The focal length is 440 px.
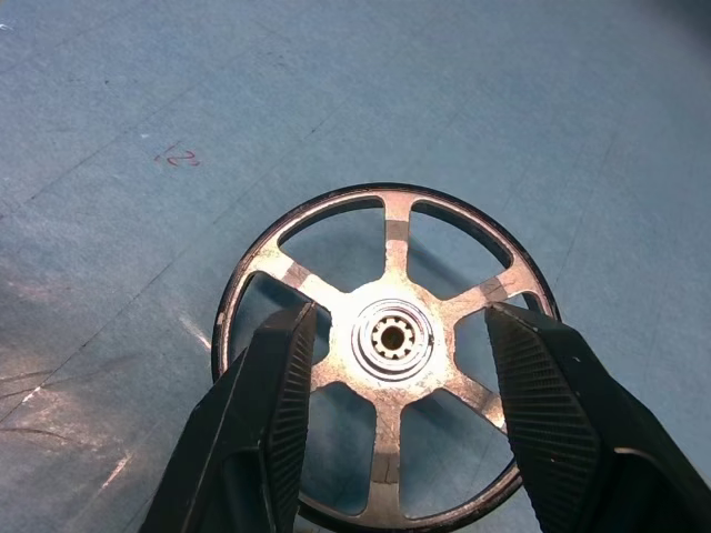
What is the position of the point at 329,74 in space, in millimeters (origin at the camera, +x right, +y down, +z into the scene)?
(-9, -83, 189)

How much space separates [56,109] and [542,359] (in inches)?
6.26

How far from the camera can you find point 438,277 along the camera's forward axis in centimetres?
16.3

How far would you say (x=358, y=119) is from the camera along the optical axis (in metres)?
0.185

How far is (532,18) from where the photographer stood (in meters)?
0.268

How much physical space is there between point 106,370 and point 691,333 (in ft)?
0.789

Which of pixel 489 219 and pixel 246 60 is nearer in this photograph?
pixel 489 219

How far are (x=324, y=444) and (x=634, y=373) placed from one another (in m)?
0.139

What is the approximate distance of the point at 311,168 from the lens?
166mm

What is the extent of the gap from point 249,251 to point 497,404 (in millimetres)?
75

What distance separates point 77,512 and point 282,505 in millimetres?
68

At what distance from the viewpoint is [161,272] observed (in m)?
0.131

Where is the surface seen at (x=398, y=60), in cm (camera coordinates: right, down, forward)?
(2.3, -9.9, 20.9)

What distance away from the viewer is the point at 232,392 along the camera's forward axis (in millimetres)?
69

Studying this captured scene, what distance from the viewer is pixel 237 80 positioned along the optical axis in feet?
0.557

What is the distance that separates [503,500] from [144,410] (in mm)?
92

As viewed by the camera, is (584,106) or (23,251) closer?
(23,251)

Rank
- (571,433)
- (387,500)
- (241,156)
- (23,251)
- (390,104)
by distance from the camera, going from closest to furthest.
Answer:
(571,433) < (387,500) < (23,251) < (241,156) < (390,104)

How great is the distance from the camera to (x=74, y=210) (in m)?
0.130

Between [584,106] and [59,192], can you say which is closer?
[59,192]

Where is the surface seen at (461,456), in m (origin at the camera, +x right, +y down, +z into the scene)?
(0.032, 0.055, 0.127)

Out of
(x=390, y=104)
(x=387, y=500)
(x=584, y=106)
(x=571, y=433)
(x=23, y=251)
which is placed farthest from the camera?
(x=584, y=106)

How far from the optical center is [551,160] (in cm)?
22.2
